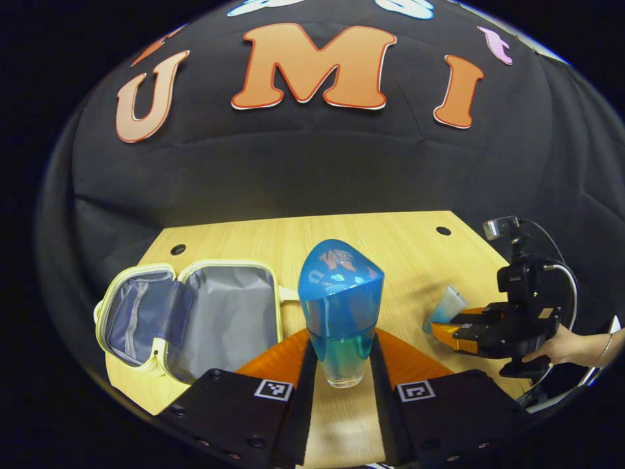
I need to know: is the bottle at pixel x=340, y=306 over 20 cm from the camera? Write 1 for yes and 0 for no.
0

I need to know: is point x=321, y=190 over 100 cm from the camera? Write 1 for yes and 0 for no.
0

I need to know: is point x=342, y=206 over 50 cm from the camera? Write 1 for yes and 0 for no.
1

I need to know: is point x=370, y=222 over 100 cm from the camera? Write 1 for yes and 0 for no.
0

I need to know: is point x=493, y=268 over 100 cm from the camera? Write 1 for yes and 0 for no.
0

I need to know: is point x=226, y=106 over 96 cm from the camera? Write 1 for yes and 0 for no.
0

